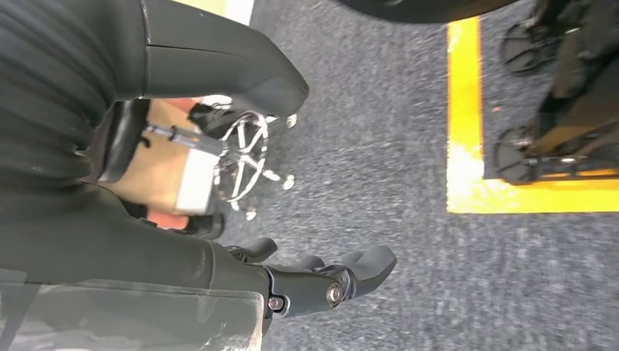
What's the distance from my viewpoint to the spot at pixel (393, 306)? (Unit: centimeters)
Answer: The camera is 66.4 centimeters from the spot at pixel (393, 306).
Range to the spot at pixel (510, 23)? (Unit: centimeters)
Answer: The spot at pixel (510, 23) sits about 61.8 centimeters away.
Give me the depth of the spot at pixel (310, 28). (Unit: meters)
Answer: The camera is 1.165 meters from the spot at pixel (310, 28).
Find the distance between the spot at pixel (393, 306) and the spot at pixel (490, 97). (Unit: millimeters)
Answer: Approximately 468 millimeters.
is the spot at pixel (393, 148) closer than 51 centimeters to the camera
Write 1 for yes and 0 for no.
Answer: 0
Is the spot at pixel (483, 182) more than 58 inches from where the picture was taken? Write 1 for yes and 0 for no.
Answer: 0
